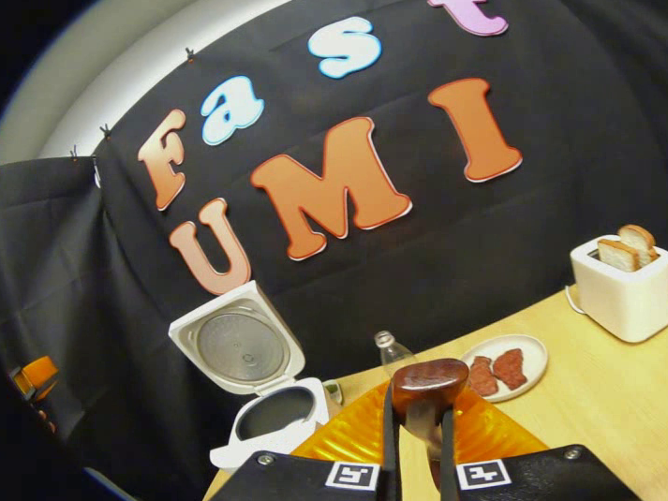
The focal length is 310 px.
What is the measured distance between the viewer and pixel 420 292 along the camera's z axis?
75.9 centimetres

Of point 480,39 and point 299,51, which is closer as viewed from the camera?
point 480,39

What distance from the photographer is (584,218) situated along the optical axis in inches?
23.12

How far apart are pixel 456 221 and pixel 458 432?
27.14 inches

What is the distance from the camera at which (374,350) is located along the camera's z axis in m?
0.838

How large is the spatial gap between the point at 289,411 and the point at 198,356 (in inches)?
9.00

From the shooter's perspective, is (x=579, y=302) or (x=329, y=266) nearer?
(x=579, y=302)

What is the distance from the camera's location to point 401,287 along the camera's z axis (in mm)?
770

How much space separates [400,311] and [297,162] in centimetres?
53.2

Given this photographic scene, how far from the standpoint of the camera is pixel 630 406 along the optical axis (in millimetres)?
206

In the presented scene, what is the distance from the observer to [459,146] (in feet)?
2.132

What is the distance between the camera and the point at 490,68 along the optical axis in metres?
0.573

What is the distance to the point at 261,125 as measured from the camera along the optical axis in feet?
2.557

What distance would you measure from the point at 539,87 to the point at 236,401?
5.430 feet

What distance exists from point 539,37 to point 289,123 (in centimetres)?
78.5

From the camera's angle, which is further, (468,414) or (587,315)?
(587,315)

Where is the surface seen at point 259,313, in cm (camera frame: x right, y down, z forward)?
(-14.4, 13.1, 54.4)

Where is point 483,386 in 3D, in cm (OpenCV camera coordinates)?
(26.5, 29.8, 46.0)

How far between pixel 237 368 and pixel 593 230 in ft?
3.190

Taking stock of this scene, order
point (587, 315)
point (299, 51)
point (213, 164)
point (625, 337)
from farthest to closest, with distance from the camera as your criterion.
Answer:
1. point (213, 164)
2. point (299, 51)
3. point (587, 315)
4. point (625, 337)

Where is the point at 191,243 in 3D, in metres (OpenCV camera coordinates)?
(-0.492, -0.027, 0.942)

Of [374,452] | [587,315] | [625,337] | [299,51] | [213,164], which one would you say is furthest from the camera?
[213,164]

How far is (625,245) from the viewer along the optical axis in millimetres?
309
